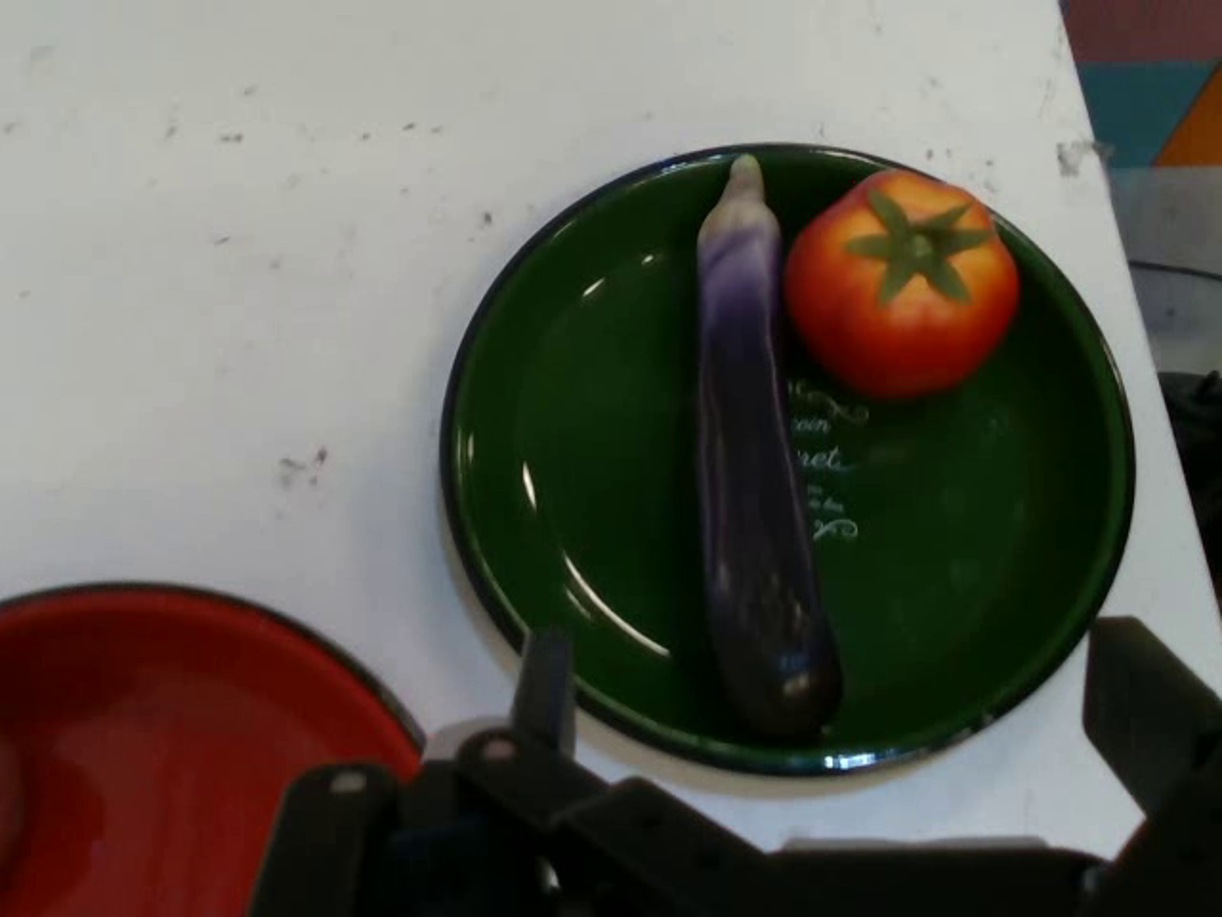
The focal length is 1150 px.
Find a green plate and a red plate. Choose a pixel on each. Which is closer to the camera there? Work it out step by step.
Green plate: at (573, 419), depth ≈ 41.6 cm
Red plate: at (172, 747), depth ≈ 37.3 cm
Comparison: 37.3 < 41.6
Closer: red plate
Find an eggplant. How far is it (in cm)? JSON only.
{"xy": [755, 478], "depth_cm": 36.8}
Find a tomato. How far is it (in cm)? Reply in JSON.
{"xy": [900, 285], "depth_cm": 36.7}
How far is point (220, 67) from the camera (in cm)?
49.3
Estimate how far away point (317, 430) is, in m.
0.423
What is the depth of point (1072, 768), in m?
0.366
